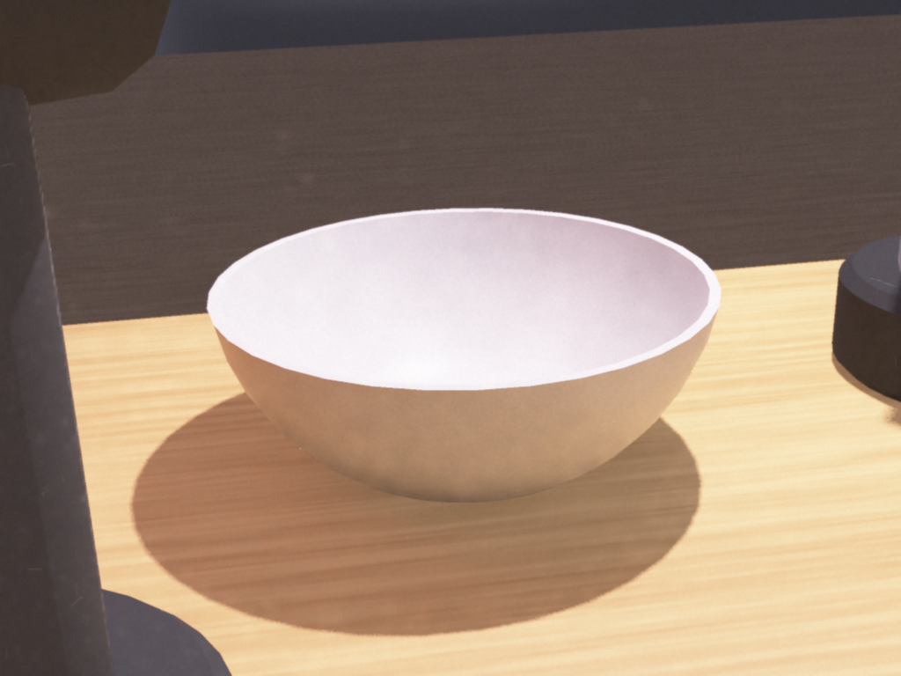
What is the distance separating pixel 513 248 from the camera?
443 mm

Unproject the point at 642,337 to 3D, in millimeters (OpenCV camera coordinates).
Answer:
(60, 0, 408)

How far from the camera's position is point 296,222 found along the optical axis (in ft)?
8.642

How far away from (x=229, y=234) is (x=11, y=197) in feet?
7.939

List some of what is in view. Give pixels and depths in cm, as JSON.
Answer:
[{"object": "bowl", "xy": [465, 331], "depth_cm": 44.1}]

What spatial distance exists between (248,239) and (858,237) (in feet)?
3.823

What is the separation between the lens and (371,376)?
42.6 cm

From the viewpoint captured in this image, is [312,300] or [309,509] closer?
[309,509]

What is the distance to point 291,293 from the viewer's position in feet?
1.372

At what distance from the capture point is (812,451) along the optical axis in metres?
0.393

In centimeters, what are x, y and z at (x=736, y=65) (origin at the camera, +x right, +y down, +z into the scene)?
(87.6, -83.5, 399.9)

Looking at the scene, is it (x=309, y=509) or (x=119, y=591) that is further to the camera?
(x=309, y=509)

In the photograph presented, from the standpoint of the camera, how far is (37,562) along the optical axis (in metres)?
0.201

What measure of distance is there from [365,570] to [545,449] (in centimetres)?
5.7

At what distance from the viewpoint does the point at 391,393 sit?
12.37 inches

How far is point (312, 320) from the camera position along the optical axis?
42.2cm

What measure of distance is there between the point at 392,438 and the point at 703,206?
2419 millimetres

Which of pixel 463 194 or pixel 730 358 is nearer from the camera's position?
pixel 730 358
